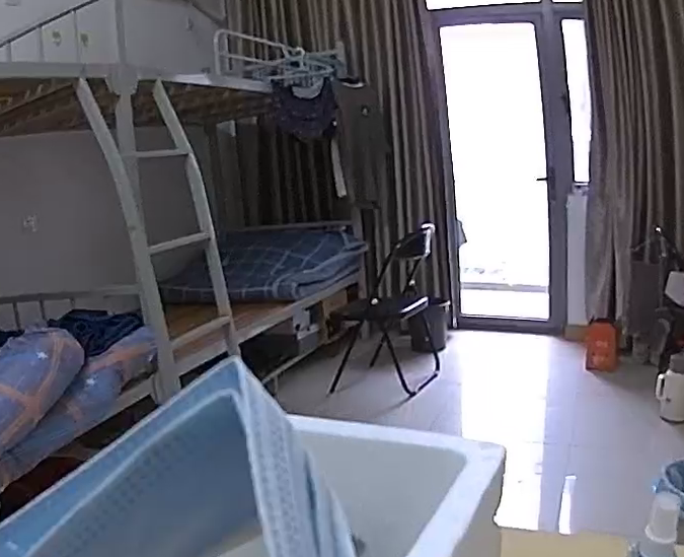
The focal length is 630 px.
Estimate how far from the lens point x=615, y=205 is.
127.2 in
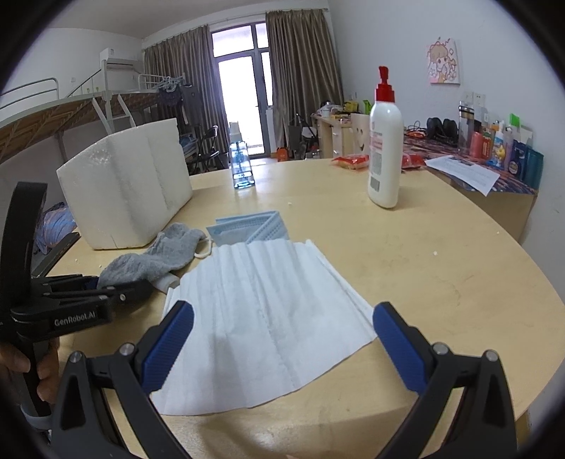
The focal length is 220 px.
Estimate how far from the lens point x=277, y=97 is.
114.9 in
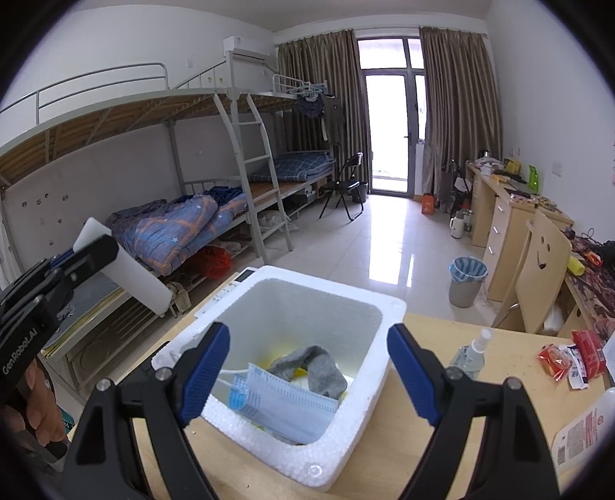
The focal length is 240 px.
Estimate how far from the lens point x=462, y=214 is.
79.9 in
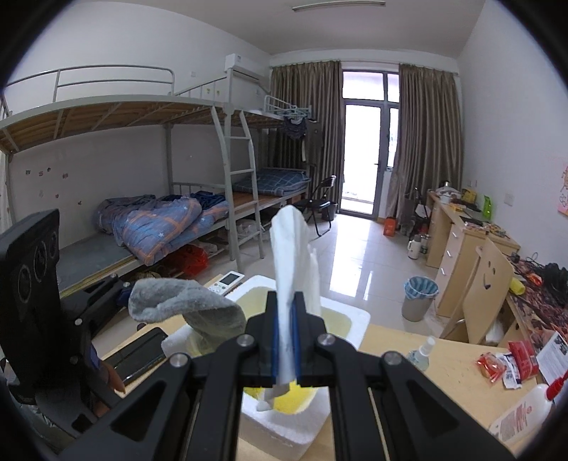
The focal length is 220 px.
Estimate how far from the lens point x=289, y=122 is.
96.9 in
